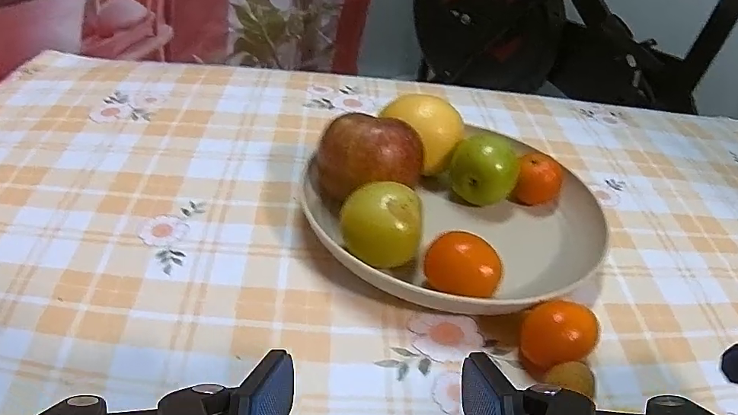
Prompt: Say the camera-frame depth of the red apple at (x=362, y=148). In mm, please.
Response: The red apple at (x=362, y=148) sits about 325mm away.

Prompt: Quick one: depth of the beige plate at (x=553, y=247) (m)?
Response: The camera is 0.357m from the beige plate at (x=553, y=247).

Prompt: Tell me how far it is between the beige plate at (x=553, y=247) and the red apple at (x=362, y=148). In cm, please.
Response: roughly 13.9cm

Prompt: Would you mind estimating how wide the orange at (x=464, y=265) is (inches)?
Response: I'd put it at 1.6in.

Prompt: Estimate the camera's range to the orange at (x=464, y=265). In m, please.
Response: 0.289m or so.

